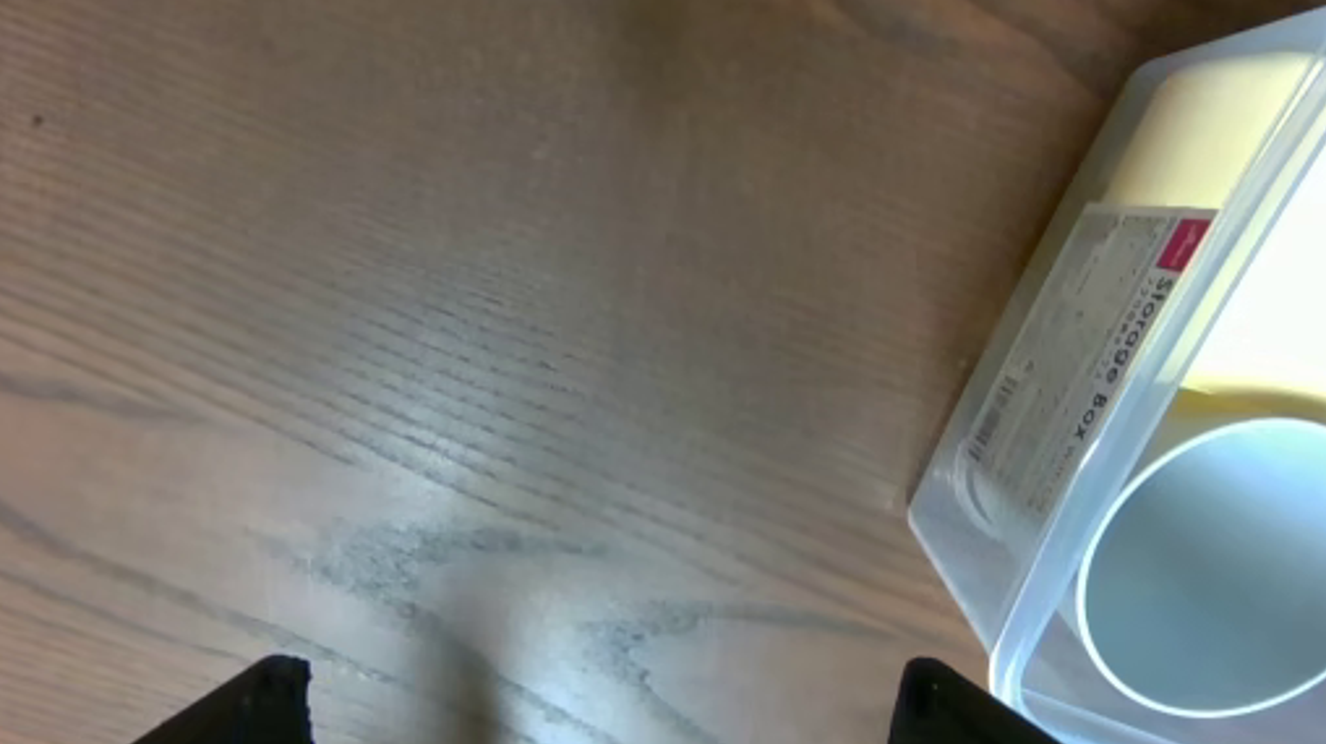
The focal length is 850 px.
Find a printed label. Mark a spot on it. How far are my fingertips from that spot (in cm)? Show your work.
Where the fingertips would meet: at (580, 703), depth ~ 9.5 cm
Printed label: at (1131, 246), depth ~ 21.0 cm
Forward = object depth - fingertip depth = 21.0 - 9.5 = 11.5 cm
Right of the fingertips ~ 13.6 cm
Down from the fingertips ~ -7.3 cm
Distance = sqrt(forward**2 + right**2 + down**2) = sqrt(11.5**2 + 13.6**2 + (-7.3)**2) = 19.2 cm
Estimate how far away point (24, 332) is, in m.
0.272
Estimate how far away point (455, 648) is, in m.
0.304
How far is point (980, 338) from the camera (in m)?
0.272
